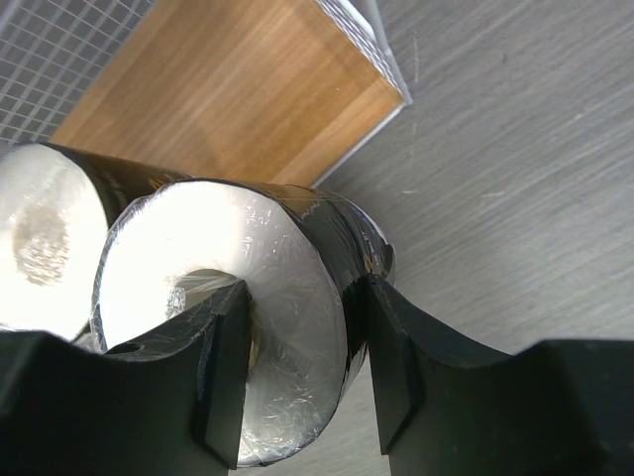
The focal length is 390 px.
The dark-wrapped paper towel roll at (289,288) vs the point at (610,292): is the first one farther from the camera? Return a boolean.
False
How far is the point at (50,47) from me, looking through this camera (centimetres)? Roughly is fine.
Approx. 29 cm
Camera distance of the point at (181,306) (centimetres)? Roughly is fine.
Approx. 13 cm
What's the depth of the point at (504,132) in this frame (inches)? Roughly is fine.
Approx. 9 in
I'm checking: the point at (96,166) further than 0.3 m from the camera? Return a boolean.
False
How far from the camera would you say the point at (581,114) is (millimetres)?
Approx. 211 mm
